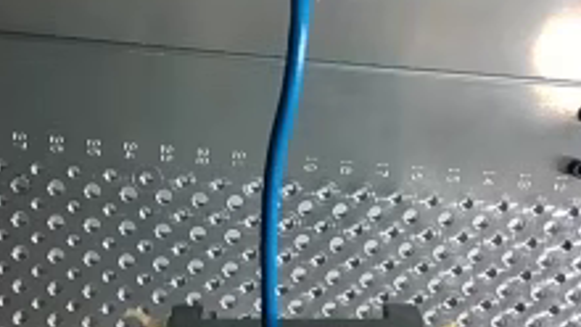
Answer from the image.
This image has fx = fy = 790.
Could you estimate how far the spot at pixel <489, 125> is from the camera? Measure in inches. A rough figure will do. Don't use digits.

Seventeen inches

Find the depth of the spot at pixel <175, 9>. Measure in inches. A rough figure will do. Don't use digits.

Seventeen inches

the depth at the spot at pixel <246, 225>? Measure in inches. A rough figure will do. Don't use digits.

Eighteen inches

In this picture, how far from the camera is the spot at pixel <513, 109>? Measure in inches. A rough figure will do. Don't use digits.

Seventeen inches

